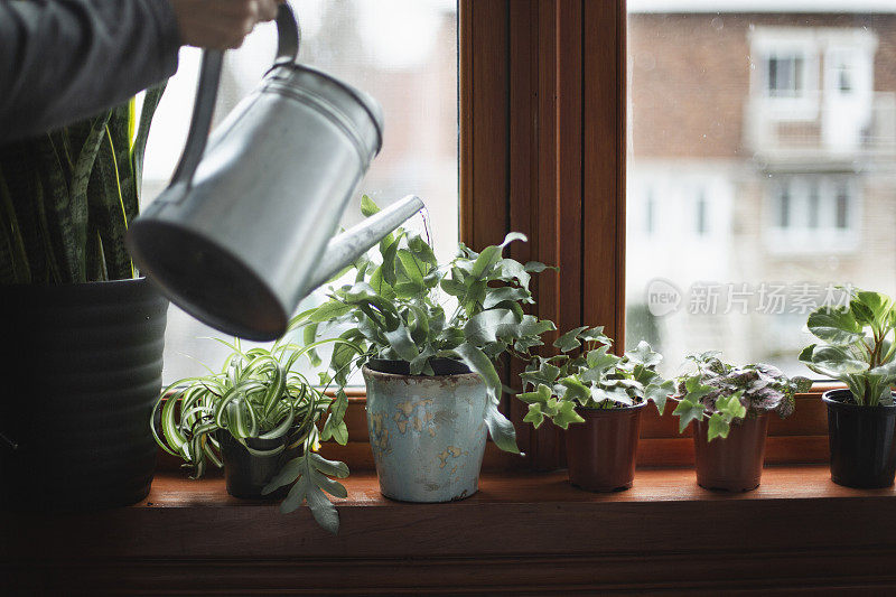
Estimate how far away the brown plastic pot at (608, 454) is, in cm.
99.6
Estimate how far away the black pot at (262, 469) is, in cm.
96.3
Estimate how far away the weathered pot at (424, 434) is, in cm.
93.8
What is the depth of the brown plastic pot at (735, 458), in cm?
100.7
